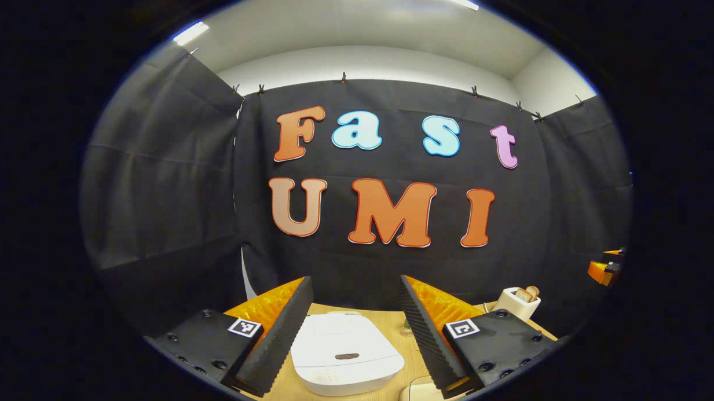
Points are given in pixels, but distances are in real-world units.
Input: How far is pixel (438,95) located from pixel (268,143)? Answer in a sentence.
Output: The segment joining pixel (438,95) and pixel (268,143) has a length of 95.8 centimetres.
Input: How far from the camera would you say pixel (365,249) is? Answer in a sentence.
Output: The estimated depth of pixel (365,249) from the camera is 79.6 centimetres.
Input: What's the distance to pixel (356,75) from the camera position? Answer in a sentence.
Output: From the look of it, pixel (356,75) is 83.9 centimetres from the camera.
Input: Find out if pixel (480,284) is farther than 50 centimetres from the camera
Output: Yep
Input: How far away from the viewer does pixel (268,143) sit? Answer in a sentence.
Output: The estimated depth of pixel (268,143) from the camera is 88.8 centimetres.
Input: Which of the two, pixel (460,309) or pixel (438,95), is further from the camera? Answer in a sentence.
Output: Between pixel (460,309) and pixel (438,95), the greater distance from the camera belongs to pixel (438,95).
Input: Estimate the true distance between pixel (353,220) and pixel (356,75). Answer in a sentence.
Output: Taking depth into account, pixel (353,220) and pixel (356,75) are 91.9 centimetres apart.
Input: how far apart pixel (480,284) and pixel (460,309)
Answer in a sentence.
Output: The direct distance between pixel (480,284) and pixel (460,309) works out to 95.3 centimetres.
